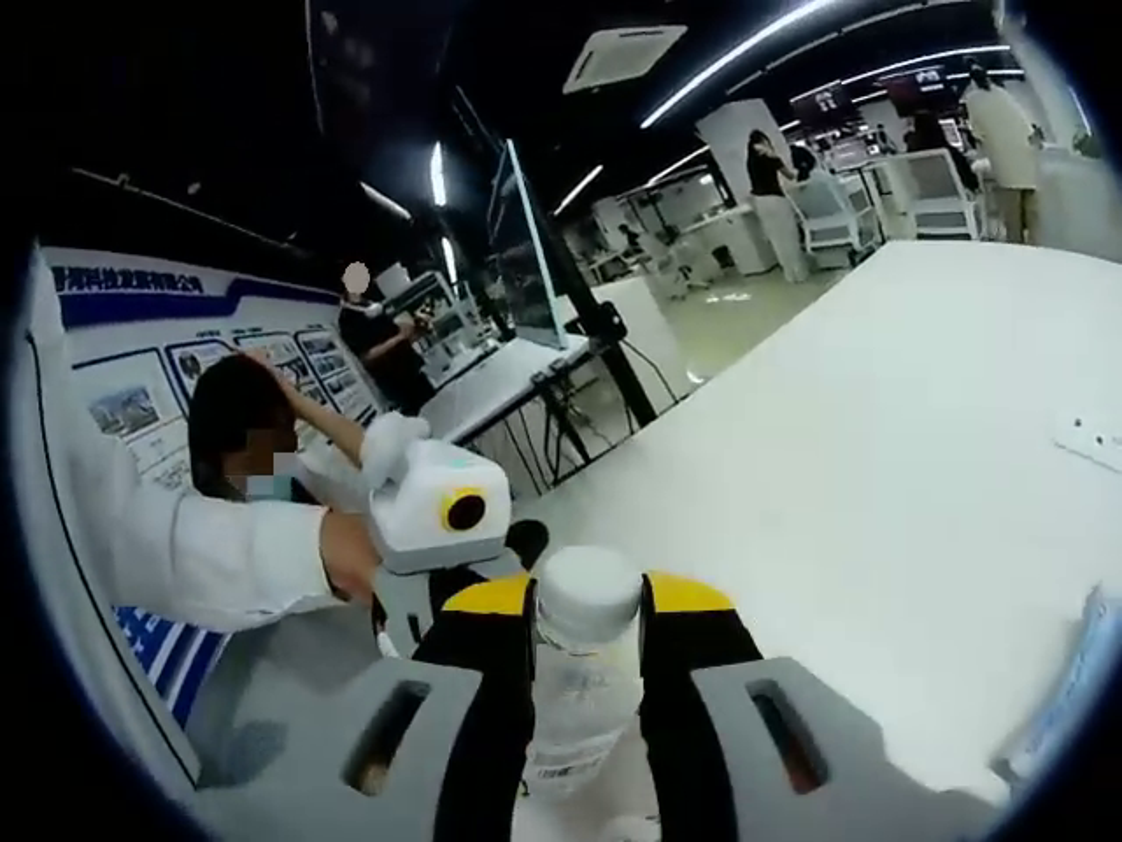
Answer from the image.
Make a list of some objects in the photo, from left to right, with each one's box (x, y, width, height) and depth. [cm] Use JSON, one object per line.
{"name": "blue white wall poster", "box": [235, 332, 103, 119], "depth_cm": 240.2}
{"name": "blue white wall poster", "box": [296, 328, 79, 95], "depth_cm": 336.4}
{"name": "white desk", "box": [421, 335, 166, 107], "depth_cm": 44.6}
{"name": "large black monitor", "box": [487, 140, 79, 209], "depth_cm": 41.1}
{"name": "white office chair", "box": [636, 235, 72, 65], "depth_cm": 449.2}
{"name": "white desk", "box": [675, 203, 100, 72], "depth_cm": 348.0}
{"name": "white office chair", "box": [787, 174, 93, 91], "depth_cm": 189.3}

